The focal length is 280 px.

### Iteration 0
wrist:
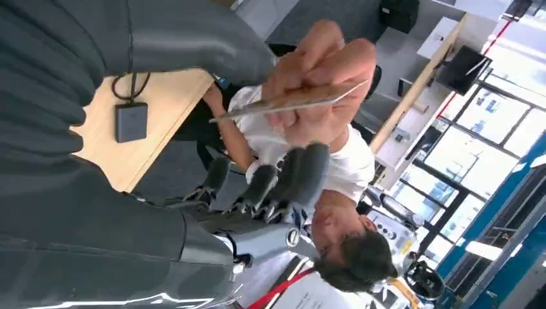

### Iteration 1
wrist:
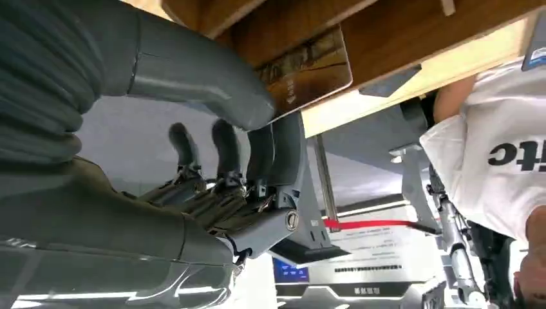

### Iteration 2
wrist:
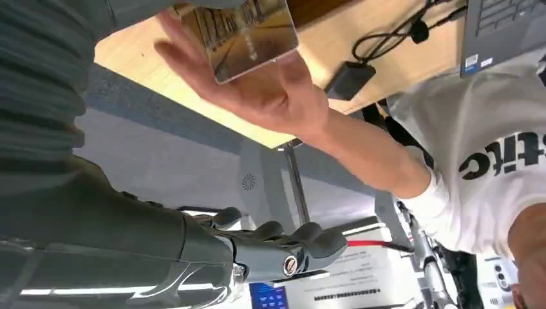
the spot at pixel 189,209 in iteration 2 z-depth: 3.54 meters
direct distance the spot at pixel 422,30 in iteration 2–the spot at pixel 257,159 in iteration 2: 1.23 meters
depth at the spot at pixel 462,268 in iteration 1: 1.56 meters
